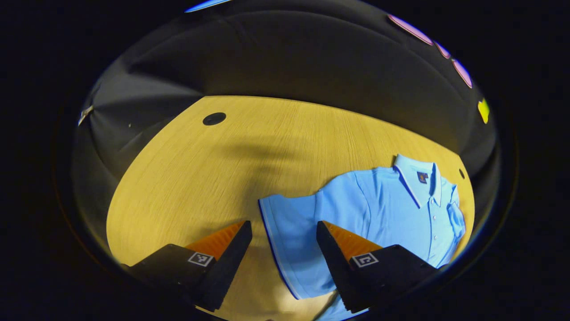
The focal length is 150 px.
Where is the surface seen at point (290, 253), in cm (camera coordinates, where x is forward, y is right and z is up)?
(12.1, 0.2, -10.5)

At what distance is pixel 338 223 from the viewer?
145mm

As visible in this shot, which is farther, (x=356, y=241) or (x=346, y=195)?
(x=346, y=195)

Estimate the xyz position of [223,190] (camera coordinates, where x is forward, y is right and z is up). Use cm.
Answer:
(16.4, -8.0, -3.8)

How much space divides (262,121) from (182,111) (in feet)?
0.927

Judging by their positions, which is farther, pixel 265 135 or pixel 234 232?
pixel 265 135

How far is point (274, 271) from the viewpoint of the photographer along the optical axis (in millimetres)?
108

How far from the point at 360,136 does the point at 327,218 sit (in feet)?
0.667

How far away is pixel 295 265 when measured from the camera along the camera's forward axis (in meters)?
0.111

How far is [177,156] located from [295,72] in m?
0.285

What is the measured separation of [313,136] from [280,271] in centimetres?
23.4

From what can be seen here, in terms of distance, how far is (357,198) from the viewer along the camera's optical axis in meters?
0.167

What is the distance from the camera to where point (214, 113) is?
0.911ft

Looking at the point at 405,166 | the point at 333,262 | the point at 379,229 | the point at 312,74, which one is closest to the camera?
the point at 333,262

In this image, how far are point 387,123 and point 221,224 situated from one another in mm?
454

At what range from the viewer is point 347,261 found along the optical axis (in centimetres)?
6.7

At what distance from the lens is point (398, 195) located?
0.557ft

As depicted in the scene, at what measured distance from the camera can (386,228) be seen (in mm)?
132

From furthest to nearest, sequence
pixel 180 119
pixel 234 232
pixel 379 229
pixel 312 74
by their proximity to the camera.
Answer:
pixel 180 119, pixel 312 74, pixel 379 229, pixel 234 232

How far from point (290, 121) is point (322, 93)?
0.377 feet

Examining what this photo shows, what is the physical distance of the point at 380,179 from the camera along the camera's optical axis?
189 mm

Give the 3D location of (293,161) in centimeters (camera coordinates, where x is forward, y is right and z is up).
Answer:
(20.6, 0.8, 0.3)
